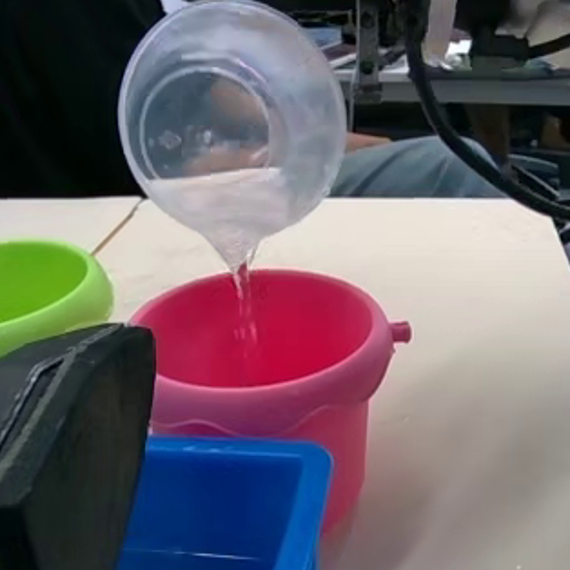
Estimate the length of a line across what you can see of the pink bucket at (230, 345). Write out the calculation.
Real size ≈ 10.9 cm
Endpoints: (152, 300), (367, 424)
Apparent size = √((367 − 152)² + (424 − 300)²) = 248 px
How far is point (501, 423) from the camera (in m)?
0.382
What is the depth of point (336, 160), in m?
0.285
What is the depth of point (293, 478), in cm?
24.6
